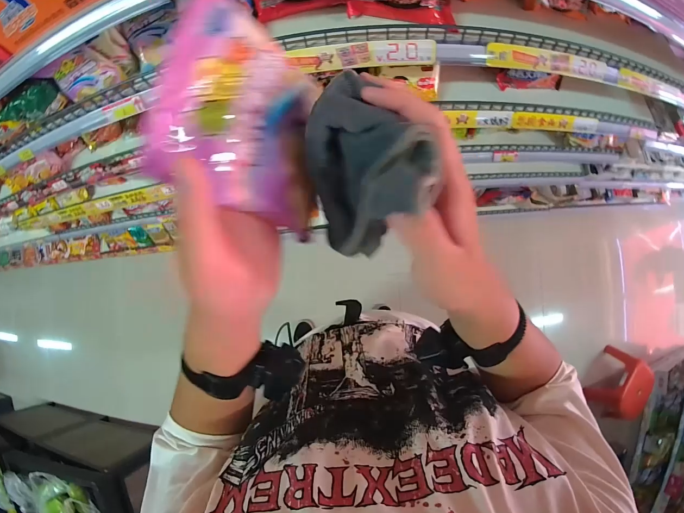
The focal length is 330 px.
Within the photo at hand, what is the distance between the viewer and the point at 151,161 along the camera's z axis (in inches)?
5.67

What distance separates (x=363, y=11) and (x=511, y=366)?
1.740 ft

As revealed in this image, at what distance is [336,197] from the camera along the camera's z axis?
0.21 meters

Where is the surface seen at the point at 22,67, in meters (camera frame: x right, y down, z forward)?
(-0.471, -0.292, 0.263)

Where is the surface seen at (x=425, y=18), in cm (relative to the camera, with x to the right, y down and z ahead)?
(14.3, -36.9, 41.6)

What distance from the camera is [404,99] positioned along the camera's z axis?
7.07 inches

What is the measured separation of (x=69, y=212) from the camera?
0.89m

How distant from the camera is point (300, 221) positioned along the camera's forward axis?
0.24 meters

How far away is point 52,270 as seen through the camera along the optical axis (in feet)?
4.86

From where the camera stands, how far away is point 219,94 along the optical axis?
16.4 cm

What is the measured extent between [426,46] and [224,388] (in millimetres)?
529

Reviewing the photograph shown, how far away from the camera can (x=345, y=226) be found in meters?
0.23

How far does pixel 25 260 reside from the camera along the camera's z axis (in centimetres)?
149.7

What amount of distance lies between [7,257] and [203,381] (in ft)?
7.92

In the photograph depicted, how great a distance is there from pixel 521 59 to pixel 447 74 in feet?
0.79

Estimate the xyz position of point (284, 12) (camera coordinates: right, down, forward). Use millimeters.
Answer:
(-80, -393, 426)
